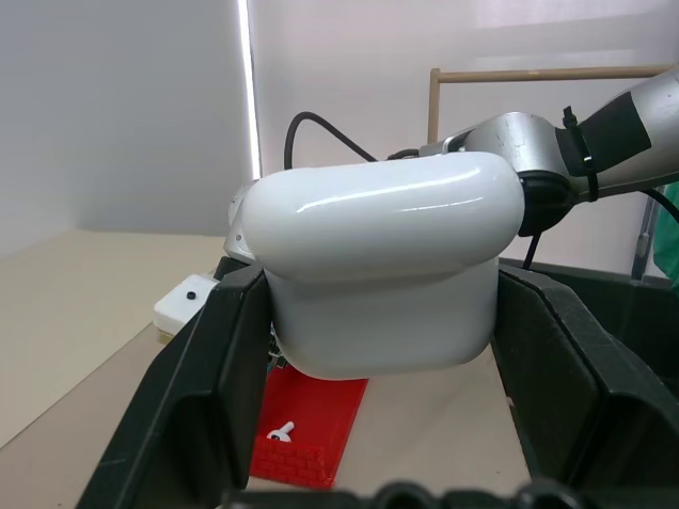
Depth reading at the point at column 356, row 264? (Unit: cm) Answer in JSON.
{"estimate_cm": 7.9}

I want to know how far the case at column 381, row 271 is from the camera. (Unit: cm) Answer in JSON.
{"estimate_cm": 8.1}

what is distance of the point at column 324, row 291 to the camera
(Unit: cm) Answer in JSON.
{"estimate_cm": 8.8}

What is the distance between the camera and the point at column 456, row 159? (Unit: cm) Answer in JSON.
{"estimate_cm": 8.1}

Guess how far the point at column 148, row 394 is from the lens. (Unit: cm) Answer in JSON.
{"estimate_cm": 6.3}

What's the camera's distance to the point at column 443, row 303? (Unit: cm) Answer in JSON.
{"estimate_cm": 8.9}

